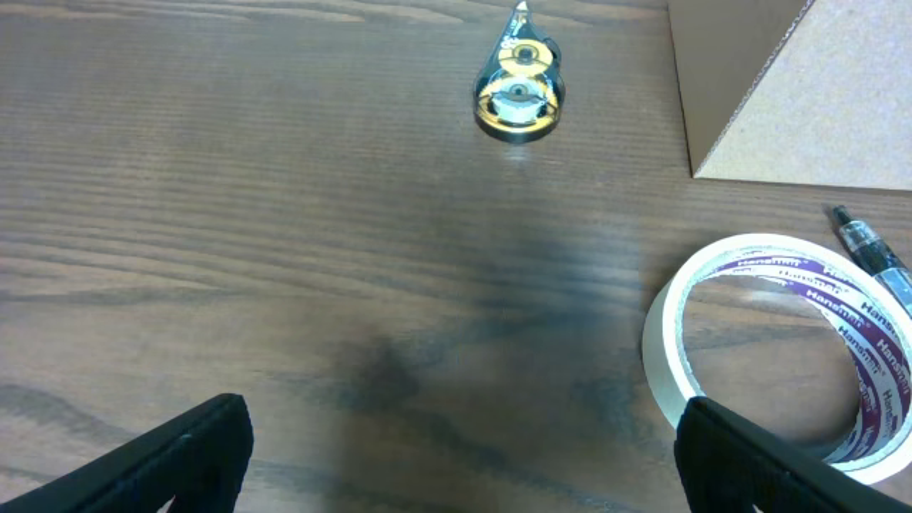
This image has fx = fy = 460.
Input: What's the along-axis gap between the gripper tips and the black pen, in cm? No need to be exact. Format: JSON
Output: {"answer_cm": 10}
Input: If you want to line up with the black pen, is it a left or a right move? Format: JSON
Output: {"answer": "right"}
